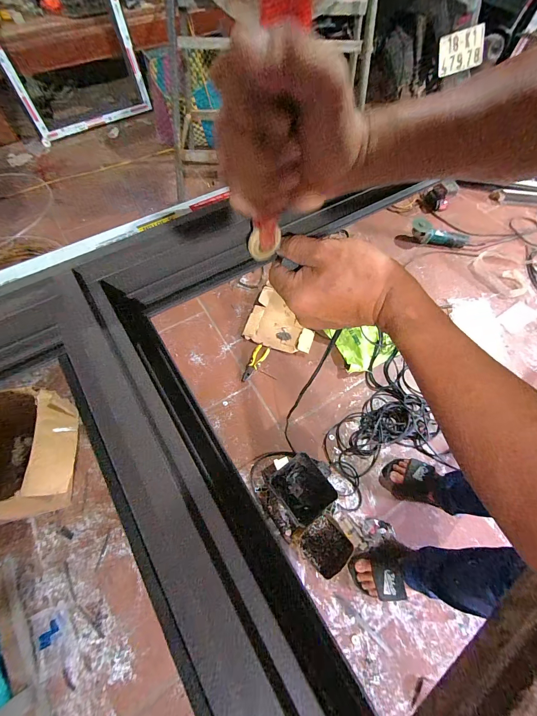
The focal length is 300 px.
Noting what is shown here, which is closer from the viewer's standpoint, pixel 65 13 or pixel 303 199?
pixel 303 199

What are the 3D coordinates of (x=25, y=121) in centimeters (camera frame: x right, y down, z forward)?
(-148.9, -144.8, 185.2)

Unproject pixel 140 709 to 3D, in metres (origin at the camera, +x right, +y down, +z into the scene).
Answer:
(-0.326, 0.894, 0.770)

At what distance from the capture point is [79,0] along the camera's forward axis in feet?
5.411

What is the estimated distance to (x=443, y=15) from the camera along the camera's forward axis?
1.463 metres

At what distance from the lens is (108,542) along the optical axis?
91.2 cm

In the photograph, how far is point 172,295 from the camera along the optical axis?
0.283 metres

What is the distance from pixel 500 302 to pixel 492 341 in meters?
0.236

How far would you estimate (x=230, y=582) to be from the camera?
13.7 cm

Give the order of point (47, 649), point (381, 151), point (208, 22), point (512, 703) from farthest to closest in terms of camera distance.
point (208, 22), point (47, 649), point (381, 151), point (512, 703)

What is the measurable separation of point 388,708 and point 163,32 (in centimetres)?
326.9

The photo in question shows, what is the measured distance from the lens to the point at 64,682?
781 millimetres

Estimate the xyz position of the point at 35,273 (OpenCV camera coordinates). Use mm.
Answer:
(-167, -61, 217)

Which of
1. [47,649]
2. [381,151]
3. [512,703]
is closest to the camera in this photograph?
[512,703]

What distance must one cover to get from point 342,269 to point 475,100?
0.520ft

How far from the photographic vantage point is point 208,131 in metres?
1.693

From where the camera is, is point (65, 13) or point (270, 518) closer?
point (270, 518)

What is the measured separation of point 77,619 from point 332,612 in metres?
0.705

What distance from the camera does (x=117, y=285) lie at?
0.245 metres

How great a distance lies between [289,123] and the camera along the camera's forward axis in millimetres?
177

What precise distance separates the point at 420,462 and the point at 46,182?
225.3cm

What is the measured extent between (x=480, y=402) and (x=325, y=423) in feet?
3.066
